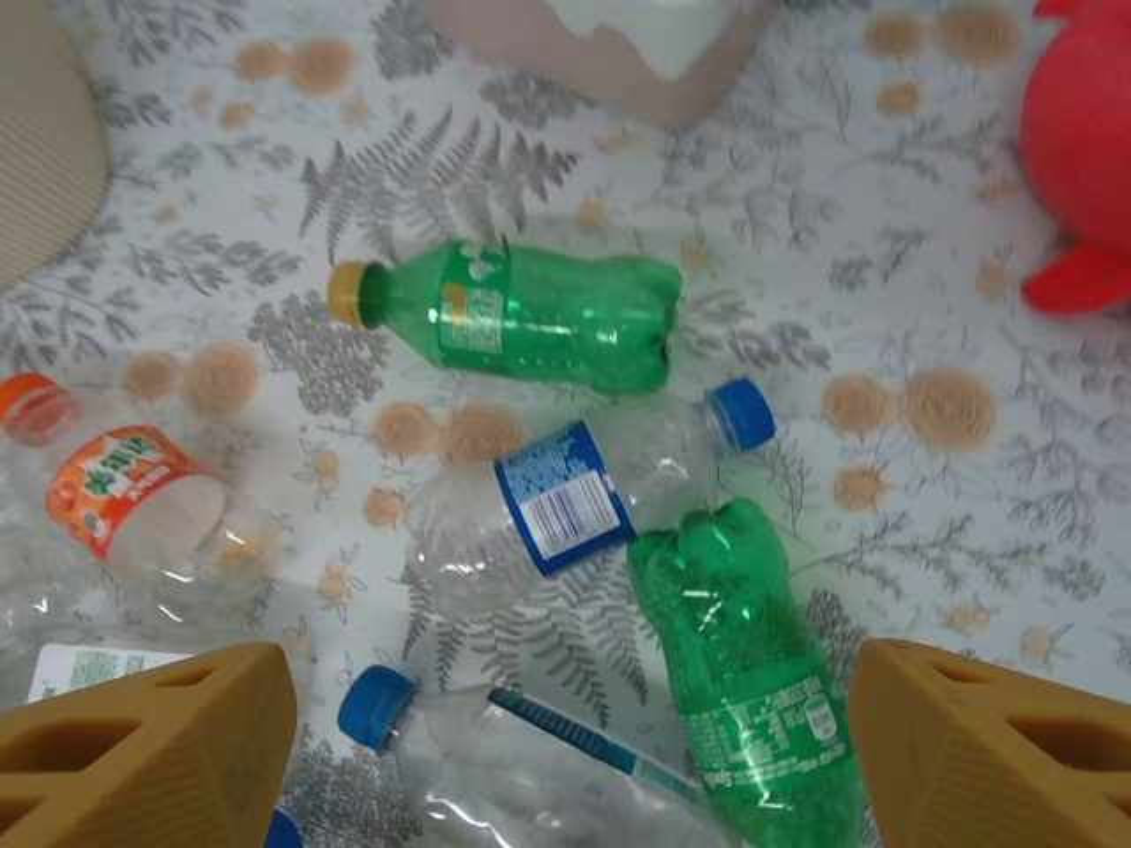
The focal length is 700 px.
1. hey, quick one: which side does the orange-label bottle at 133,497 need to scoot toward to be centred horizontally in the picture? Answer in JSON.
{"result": "right"}
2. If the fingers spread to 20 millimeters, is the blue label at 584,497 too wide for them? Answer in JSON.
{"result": true}
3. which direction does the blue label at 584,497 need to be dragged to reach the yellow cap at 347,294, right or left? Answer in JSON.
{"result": "left"}
